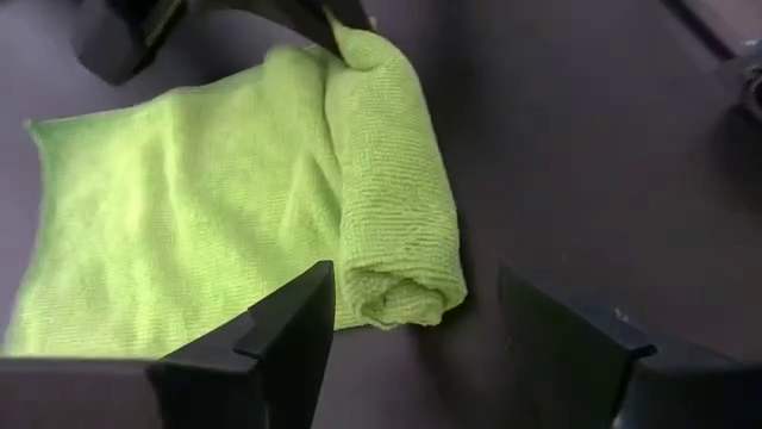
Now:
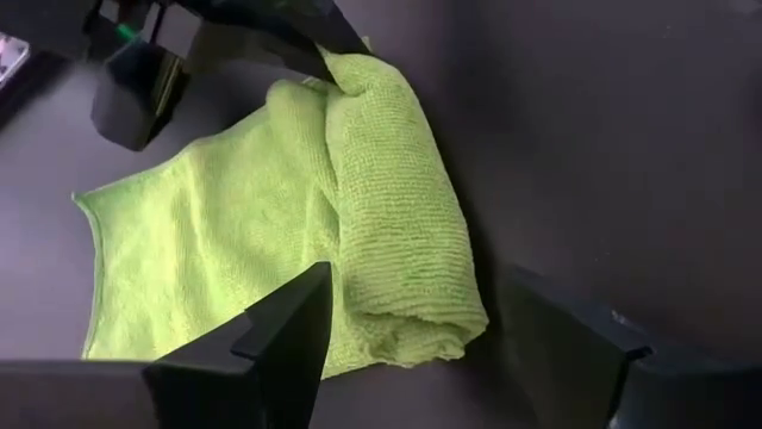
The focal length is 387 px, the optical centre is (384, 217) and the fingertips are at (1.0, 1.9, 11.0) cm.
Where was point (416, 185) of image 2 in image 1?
[418, 162]
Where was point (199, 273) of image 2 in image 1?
[168, 223]
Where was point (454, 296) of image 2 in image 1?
[446, 265]
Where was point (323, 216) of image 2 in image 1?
[312, 182]
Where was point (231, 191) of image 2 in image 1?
[212, 145]
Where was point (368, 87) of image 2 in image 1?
[378, 64]
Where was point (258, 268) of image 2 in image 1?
[236, 226]
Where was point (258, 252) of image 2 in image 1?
[238, 209]
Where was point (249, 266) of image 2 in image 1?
[226, 222]
